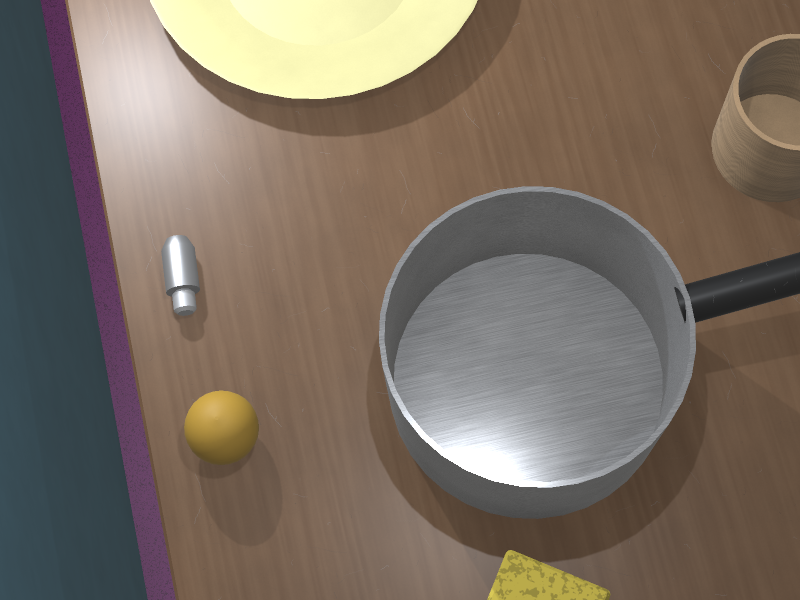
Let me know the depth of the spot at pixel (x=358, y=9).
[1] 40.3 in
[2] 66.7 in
1
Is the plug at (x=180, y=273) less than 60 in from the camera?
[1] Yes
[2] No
1
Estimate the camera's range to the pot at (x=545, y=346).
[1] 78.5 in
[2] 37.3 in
2
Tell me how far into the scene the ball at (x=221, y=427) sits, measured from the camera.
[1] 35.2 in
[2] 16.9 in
1
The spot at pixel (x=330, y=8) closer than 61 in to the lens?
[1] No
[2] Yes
2
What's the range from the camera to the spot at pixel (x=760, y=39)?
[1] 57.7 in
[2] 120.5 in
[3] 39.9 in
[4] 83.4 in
3
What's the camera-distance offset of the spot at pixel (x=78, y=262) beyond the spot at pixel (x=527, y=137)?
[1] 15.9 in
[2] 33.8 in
2
